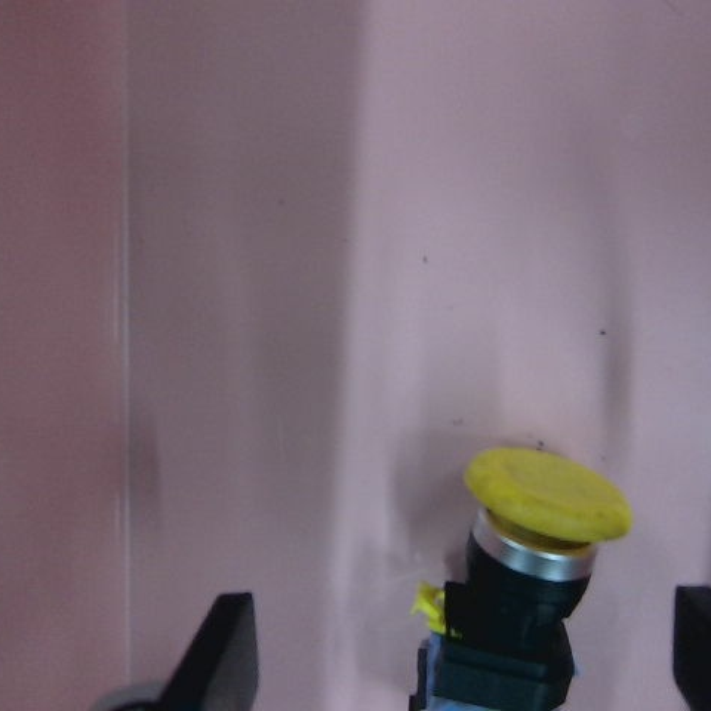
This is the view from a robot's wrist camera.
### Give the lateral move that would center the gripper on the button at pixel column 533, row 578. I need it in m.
Approximately 0.016m right.

